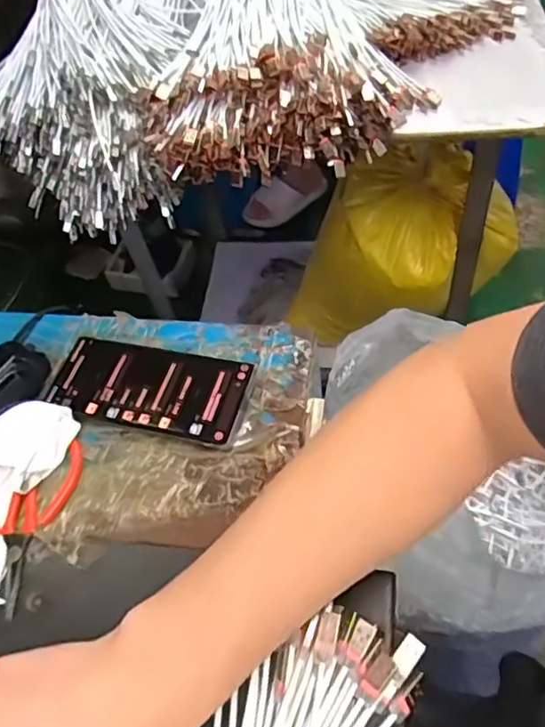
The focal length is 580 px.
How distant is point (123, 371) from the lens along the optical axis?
0.49 meters

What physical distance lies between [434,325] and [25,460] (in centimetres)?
51.7

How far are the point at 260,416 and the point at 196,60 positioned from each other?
44.4 cm

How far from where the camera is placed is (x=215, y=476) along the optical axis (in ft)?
1.43

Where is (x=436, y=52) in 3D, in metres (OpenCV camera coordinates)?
(0.235, -0.447, 0.780)

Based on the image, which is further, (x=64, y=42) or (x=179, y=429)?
(x=64, y=42)

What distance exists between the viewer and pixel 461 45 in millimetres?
779

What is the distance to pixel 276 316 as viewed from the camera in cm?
144.9

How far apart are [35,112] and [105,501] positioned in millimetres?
493

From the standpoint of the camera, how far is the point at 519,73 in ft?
2.48

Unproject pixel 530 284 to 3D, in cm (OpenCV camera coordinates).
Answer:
(74.8, -23.0, 162.2)

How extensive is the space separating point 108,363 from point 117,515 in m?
0.13

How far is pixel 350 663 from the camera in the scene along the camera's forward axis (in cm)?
34.6

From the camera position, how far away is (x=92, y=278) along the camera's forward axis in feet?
5.90

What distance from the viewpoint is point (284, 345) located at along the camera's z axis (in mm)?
488

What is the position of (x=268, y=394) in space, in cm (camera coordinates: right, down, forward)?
(-0.2, 2.3, 46.7)

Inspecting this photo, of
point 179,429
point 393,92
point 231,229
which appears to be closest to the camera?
point 179,429

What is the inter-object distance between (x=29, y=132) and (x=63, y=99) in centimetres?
5.7

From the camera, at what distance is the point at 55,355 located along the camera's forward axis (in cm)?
51.5

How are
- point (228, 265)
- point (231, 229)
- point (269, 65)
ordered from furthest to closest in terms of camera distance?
point (231, 229)
point (228, 265)
point (269, 65)

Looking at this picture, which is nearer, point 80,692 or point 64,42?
point 80,692

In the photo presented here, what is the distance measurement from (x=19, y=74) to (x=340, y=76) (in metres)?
0.39

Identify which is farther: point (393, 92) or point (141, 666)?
point (393, 92)
